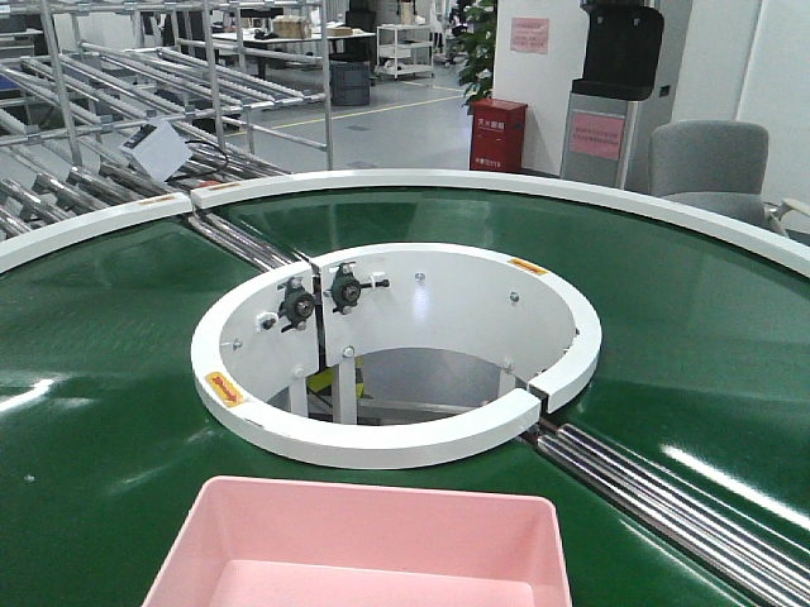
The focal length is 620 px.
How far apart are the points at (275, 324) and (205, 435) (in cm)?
33.4
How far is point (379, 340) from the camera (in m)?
1.320
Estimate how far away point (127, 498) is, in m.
0.705
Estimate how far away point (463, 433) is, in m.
0.743
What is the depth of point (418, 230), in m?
1.439
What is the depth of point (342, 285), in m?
1.205
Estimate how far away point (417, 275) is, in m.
1.264
